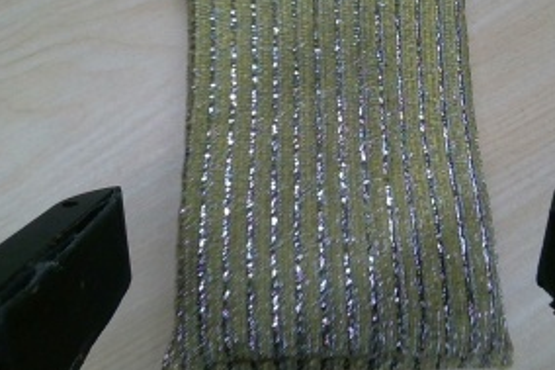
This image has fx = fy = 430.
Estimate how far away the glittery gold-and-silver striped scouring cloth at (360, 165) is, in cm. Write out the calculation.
True size ≈ 9.2 cm
Opposite edges: (186, 165), (479, 165)
Size in the image = 479 - 186 = 293 px
Distance from the camera = focal length · true size / size in the image = 430 · 9.2 / 293 = 13.5 cm
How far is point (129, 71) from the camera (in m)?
0.143
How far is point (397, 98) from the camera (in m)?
0.139
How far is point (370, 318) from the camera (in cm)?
12.2
